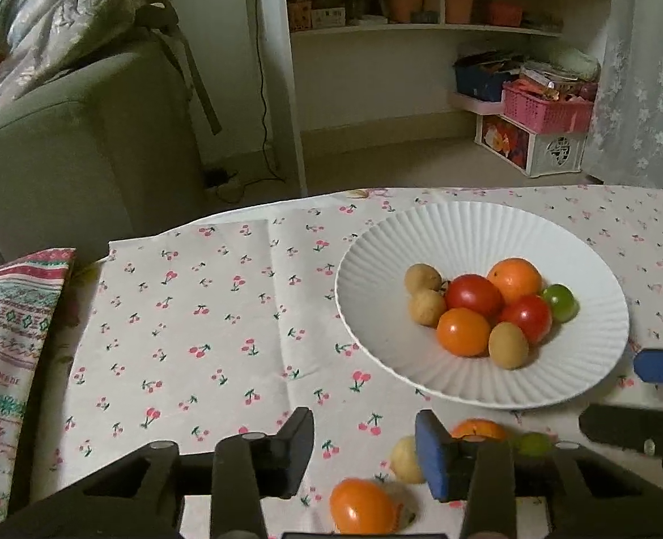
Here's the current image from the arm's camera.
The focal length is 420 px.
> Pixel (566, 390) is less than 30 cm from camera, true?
yep
